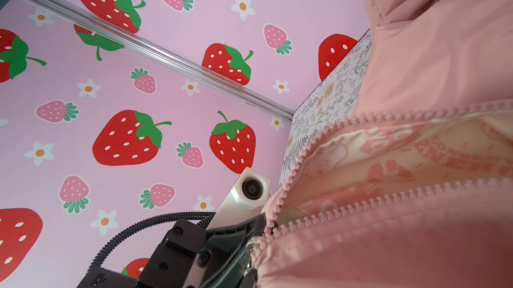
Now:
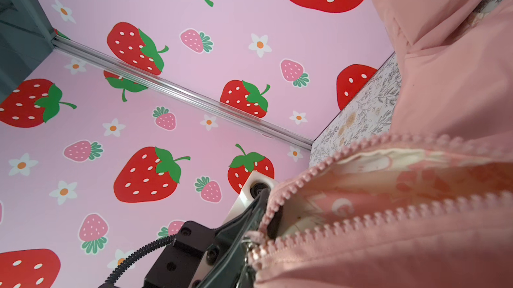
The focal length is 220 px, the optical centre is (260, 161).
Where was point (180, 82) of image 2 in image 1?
[159, 42]
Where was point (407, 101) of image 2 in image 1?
[373, 73]
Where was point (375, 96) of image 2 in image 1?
[352, 68]
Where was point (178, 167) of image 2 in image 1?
[159, 132]
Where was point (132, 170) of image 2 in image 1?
[111, 133]
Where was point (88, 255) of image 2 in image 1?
[71, 214]
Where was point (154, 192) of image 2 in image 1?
[135, 156]
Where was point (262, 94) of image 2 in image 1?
[245, 60]
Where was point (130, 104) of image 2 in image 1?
[105, 64]
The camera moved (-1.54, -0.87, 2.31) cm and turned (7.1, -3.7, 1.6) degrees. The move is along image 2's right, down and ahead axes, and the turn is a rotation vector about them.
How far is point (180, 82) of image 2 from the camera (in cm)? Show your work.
Same point in image 1: (159, 42)
Lens distortion: small, but non-square pixels can throw off triangulation
Depth ~ 78.0 cm
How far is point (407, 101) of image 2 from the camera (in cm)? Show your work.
Same point in image 1: (373, 73)
Lens distortion: small, but non-square pixels can throw off triangulation
Depth ~ 27.6 cm
